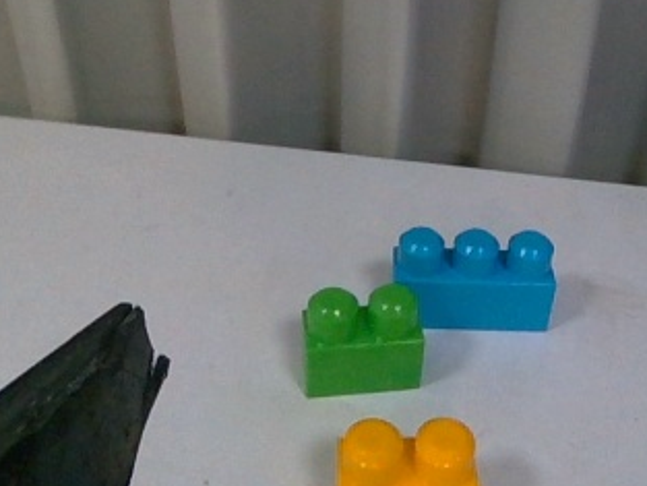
To bring the blue three-stud brick near (474, 284) toward the green brick near (362, 350), should the gripper drag it leftward in the image?
yes
If the green brick near (362, 350) is tapped gently on its right side as the camera sees it, so it shifts a bit, are the blue three-stud brick near (474, 284) and the green brick near (362, 350) closer together or further apart afterwards?
further apart
